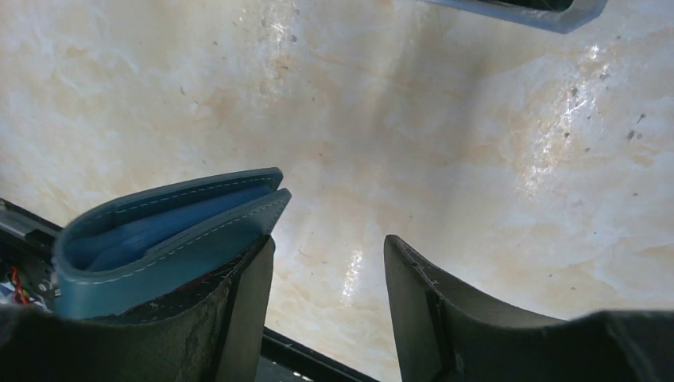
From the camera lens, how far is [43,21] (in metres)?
0.224

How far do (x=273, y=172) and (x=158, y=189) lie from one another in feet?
0.134

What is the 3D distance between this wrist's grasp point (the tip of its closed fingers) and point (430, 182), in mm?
65

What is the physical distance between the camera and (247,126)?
7.97 inches

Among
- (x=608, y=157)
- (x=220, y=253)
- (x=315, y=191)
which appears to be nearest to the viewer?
(x=220, y=253)

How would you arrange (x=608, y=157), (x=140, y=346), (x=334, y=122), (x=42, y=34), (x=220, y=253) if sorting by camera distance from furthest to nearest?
1. (x=42, y=34)
2. (x=334, y=122)
3. (x=608, y=157)
4. (x=220, y=253)
5. (x=140, y=346)

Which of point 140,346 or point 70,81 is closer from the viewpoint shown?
point 140,346

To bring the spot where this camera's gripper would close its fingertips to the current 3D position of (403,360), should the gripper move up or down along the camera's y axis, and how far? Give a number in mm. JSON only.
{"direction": "down", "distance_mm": 33}

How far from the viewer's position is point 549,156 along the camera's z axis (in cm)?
15.2

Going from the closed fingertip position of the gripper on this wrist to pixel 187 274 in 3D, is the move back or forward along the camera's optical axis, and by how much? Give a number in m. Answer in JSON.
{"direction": "back", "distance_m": 0.042}

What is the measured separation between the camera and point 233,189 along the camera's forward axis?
0.393 feet

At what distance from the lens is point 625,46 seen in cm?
12.6

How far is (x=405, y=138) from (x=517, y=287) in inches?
4.02

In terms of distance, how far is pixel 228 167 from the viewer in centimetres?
22.2

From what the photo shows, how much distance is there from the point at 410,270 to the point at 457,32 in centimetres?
10.4

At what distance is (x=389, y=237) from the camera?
141 millimetres

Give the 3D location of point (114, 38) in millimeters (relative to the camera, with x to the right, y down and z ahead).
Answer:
(-137, -95, 209)

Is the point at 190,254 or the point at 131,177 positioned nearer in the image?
the point at 190,254

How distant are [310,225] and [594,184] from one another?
0.150 meters

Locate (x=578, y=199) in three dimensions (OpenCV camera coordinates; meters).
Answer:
(0.110, 0.003, 0.155)

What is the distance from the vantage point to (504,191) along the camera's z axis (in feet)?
0.543

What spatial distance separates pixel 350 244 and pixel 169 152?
0.139 m

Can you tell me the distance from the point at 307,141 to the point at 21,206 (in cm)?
34.3

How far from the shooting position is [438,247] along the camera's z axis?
19.2 centimetres

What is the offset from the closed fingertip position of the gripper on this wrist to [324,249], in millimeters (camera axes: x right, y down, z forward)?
(-4, 16, 74)

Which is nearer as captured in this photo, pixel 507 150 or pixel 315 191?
pixel 507 150

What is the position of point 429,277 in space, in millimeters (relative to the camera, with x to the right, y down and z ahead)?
(26, 24, 96)
